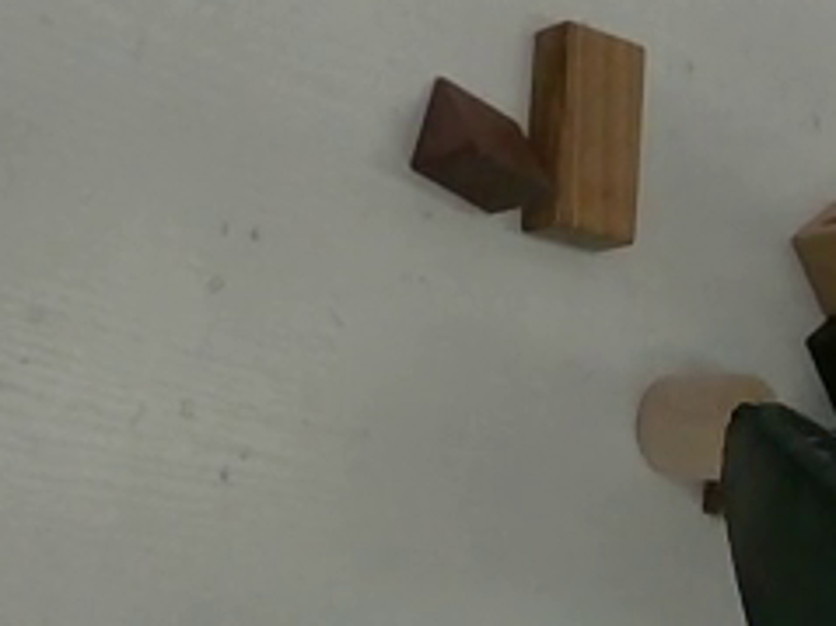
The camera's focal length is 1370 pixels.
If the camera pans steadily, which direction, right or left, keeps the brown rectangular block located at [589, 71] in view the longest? right
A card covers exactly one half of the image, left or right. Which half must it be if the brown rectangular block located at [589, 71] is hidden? right
